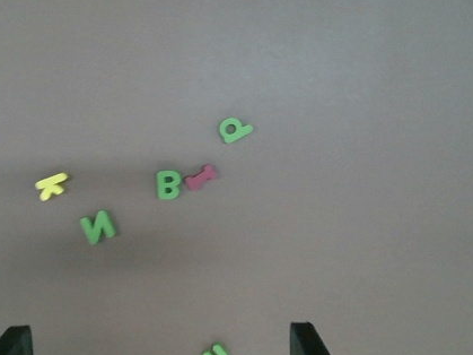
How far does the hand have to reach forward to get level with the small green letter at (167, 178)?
12.3 inches
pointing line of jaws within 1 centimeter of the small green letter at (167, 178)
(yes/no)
no
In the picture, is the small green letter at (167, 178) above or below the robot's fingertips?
above
